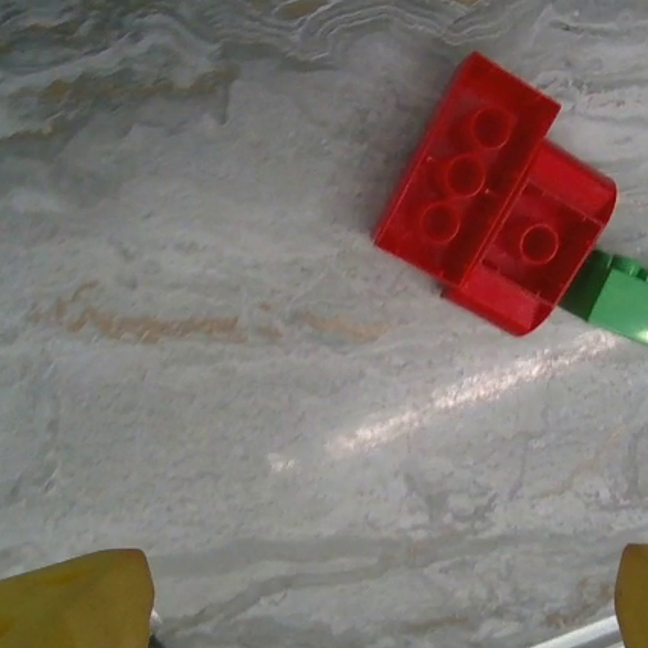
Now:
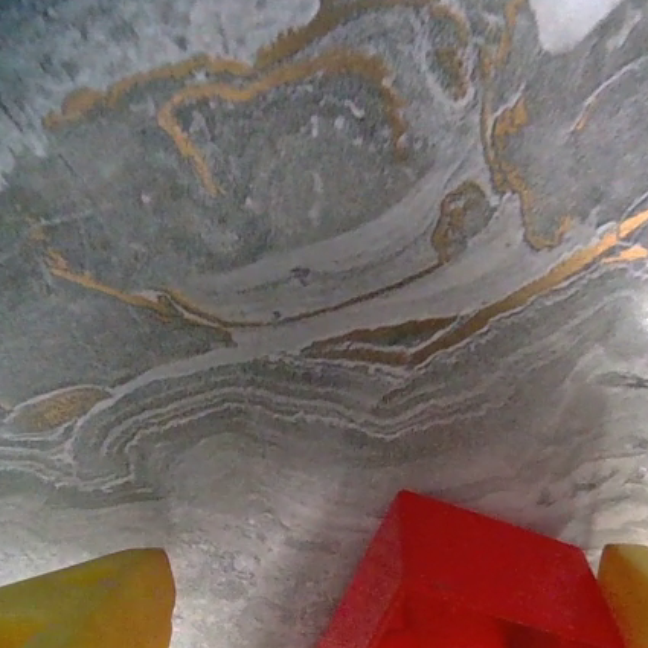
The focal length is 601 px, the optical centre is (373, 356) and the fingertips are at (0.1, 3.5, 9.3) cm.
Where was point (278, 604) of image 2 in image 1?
[384, 149]
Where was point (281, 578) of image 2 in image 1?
[388, 130]
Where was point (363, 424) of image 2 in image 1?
[444, 34]
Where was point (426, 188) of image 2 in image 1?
out of view
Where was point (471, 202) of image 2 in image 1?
out of view
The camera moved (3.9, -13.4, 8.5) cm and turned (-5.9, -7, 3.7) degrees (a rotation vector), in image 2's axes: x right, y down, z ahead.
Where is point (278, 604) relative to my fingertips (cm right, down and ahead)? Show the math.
In image 1: (384, 149)
Lens distortion: small
Corrected for the turn = (384, 149) rotated by (5.9, 7, -3.7) degrees = (444, 72)
Disparity in y = 72 − 604 = -532 px
Pixels from centre = 72 − 356 = -284 px
Depth = (focal length × move down − pixels from centre × move ahead) ÷ disparity = (601 × (-13.4) − (-284) × 8.5) ÷ (-532) = (-8053.4 − (-2414)) ÷ (-532) = -5639.4 ÷ (-532) = 10.6 cm
Right of the camera = (x − centre x) × depth ÷ focal length = (278 − 373) × 10.6 ÷ 601 = -1.7 cm
Down from the camera = (y − centre y) × depth ÷ focal length = (604 − 356) × 10.6 ÷ 601 = 4.4 cm
From the fingertips = (right, down, depth) − fingertips = (-1.7, 4.4, 10.6) − (0.1, 3.5, 9.3) = (-1.8, 0.9, 1.3) cm
Between the fingers? maybe
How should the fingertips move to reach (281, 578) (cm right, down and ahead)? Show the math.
In image 1: (388, 130)
Lens distortion: small
Corrected for the turn = (388, 130) rotated by (5.9, 7, -3.7) degrees = (447, 51)
Disparity in y = 51 − 578 = -527 px
Pixels from centre = 51 − 356 = -305 px
Depth = (focal length × move down − pixels from centre × move ahead) ÷ disparity = (601 × (-13.4) − (-305) × 8.5) ÷ (-527) = (-8053.4 − (-2592.5)) ÷ (-527) = -5460.9 ÷ (-527) = 10.4 cm
Right of the camera = (x − centre x) × depth ÷ focal length = (281 − 373) × 10.4 ÷ 601 = -1.6 cm
Down from the camera = (y − centre y) × depth ÷ focal length = (578 − 356) × 10.4 ÷ 601 = 3.8 cm
From the fingertips = (right, down, depth) − fingertips = (-1.6, 3.8, 10.4) − (0.1, 3.5, 9.3) = (-1.7, 0.3, 1.1) cm
Between the fingers? maybe
